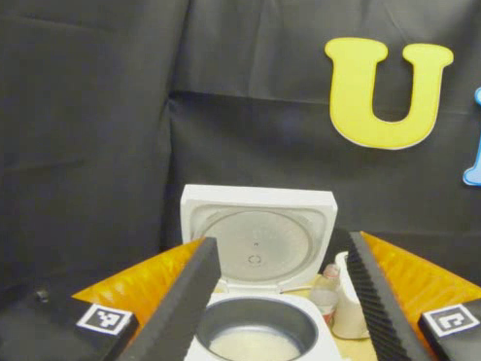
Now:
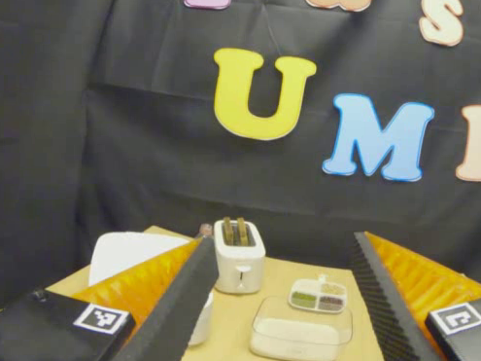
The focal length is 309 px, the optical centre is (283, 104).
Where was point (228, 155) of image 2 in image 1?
[347, 170]
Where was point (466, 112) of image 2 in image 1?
out of view
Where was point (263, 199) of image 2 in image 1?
[390, 221]
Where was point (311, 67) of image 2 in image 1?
[447, 55]
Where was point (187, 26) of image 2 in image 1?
[285, 17]
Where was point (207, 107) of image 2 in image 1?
[320, 113]
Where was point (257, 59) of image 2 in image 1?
[379, 49]
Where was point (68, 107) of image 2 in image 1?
[148, 120]
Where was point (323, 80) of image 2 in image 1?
[459, 70]
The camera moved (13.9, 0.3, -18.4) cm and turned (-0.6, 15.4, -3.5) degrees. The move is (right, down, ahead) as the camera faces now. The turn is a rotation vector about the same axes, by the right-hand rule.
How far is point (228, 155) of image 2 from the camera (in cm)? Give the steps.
In image 1: (347, 170)
Lens distortion: too large to triangulate
Depth by eye ≈ 103.3 cm
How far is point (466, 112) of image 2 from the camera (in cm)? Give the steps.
In image 1: out of view, so can't triangulate
Depth by eye ≈ 89.0 cm
